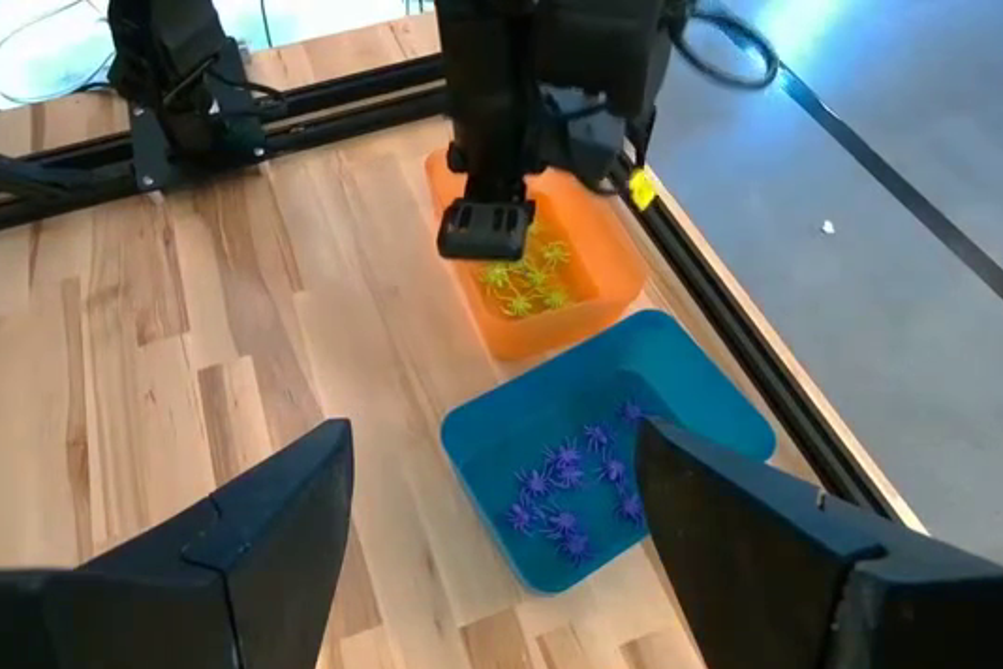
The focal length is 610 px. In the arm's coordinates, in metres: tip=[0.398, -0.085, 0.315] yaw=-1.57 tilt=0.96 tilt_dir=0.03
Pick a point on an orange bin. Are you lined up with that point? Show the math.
Orange bin: at (611, 269)
Where the gripper would land, going straight down: (485, 660)
Gap right in the picture ≈ 0.116 m
Gap up in the picture ≈ 0.292 m
Picture right, in the arm's axes = (cos(yaw), sin(yaw)) = (cos(-1.57), sin(-1.57)) = (0.001, -1.000)
Picture up, in the arm's axes = (-sin(yaw), cos(yaw)) = (1.000, 0.001)
Move = gap right * picture right + gap up * picture up = 0.116 * (0.001, -1.000) + 0.292 * (1.000, 0.001) = (0.292, -0.116) m
Target = tip + move = (0.398, -0.085) + (0.292, -0.116) = (0.690, -0.201) m
Distance to move = sqrt(0.292^2 + (-0.116)^2) = 0.314 m
Lined up (within 0.02 m)? 0.314 >= 0.02, so no
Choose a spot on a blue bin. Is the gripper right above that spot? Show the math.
Blue bin: at (635, 374)
Where the gripper would land, going straight down: (485, 660)
Gap right in the picture ≈ 0.123 m
Gap up in the picture ≈ 0.196 m
Picture right, in the arm's axes = (cos(yaw), sin(yaw)) = (cos(-1.57), sin(-1.57)) = (0.001, -1.000)
Picture up, in the arm's axes = (-sin(yaw), cos(yaw)) = (1.000, 0.001)
Move = gap right * picture right + gap up * picture up = 0.123 * (0.001, -1.000) + 0.196 * (1.000, 0.001) = (0.196, -0.123) m
Target = tip + move = (0.398, -0.085) + (0.196, -0.123) = (0.594, -0.208) m
Distance to move = sqrt(0.196^2 + (-0.123)^2) = 0.231 m
Lined up (within 0.02 m)? 0.231 >= 0.02, so no
